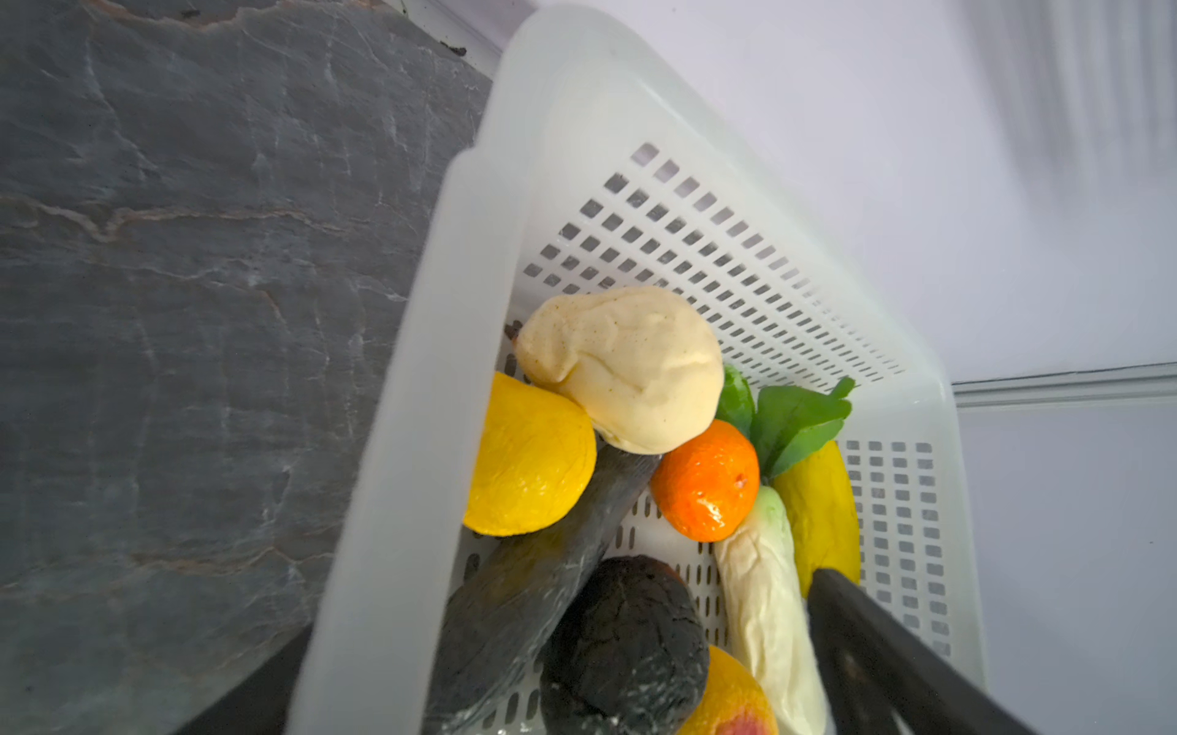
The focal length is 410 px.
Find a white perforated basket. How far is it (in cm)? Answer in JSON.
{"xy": [607, 187], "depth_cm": 13.8}
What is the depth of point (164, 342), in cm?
12.5
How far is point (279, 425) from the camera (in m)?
0.14
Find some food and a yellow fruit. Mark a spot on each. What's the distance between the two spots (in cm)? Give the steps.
Food: at (623, 348), depth ~ 14.7 cm
Yellow fruit: at (537, 450), depth ~ 13.5 cm
Offset across the image ~ 4.3 cm
Depth offset = 14.7 - 13.5 = 1.2 cm
Distance = sqrt(offset across the image**2 + depth offset**2) = sqrt(4.3**2 + 1.2**2) = 4.5 cm
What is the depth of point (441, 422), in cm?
7.0
